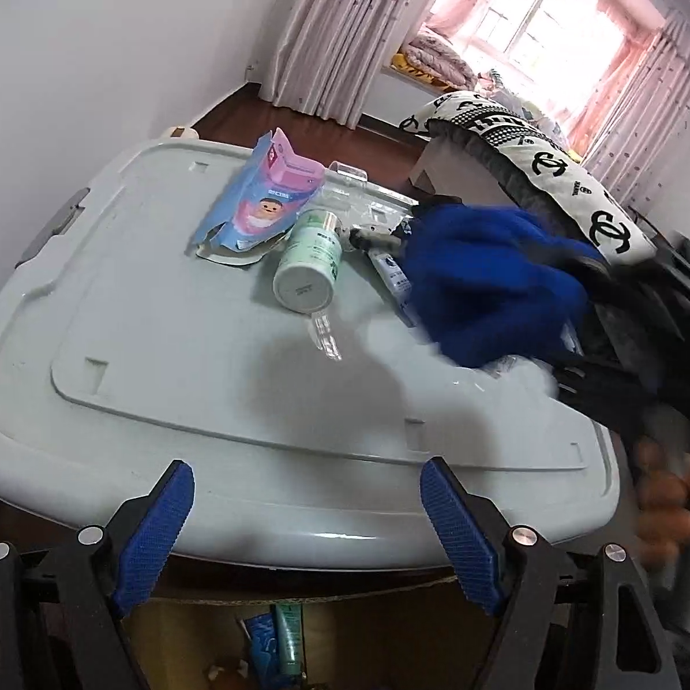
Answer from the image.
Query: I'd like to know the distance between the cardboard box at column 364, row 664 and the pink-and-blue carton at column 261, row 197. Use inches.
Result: 25.2 inches.
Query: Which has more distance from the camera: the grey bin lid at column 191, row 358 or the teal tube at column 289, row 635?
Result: The teal tube.
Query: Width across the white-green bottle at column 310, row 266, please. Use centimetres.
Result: 4.5 centimetres.
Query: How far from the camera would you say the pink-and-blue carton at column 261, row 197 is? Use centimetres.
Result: 30.4 centimetres.
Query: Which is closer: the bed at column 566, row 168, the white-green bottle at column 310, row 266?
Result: The white-green bottle.
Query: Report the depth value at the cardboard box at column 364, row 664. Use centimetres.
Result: 41.1 centimetres.
